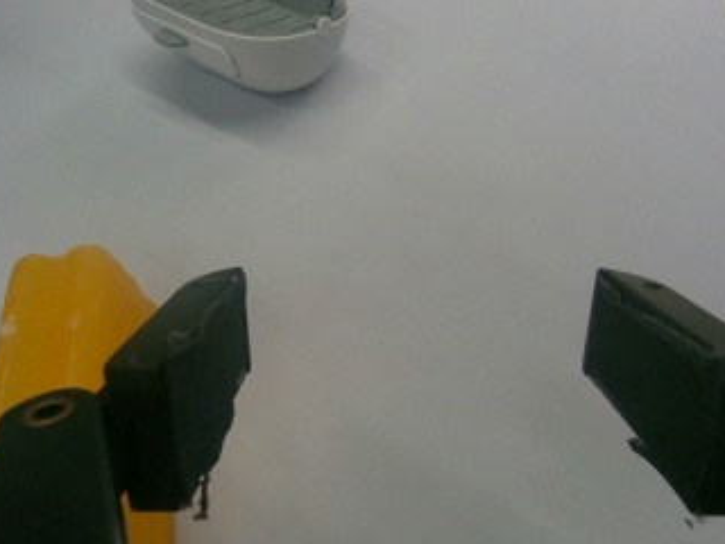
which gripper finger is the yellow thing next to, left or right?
the left one
From where this photo was taken, how far away is the point at (66, 329)? Round it.
It's 15 cm away.
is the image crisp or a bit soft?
a bit soft and grainy
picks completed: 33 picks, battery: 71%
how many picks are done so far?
33 picks have been completed.
How far is it from the soap dish at (245, 35) over to the point at (66, 329)? Round it.
They're about 19 cm apart.
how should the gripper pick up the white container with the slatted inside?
Grip it gently across its outer side walls and keep it level as you lift.
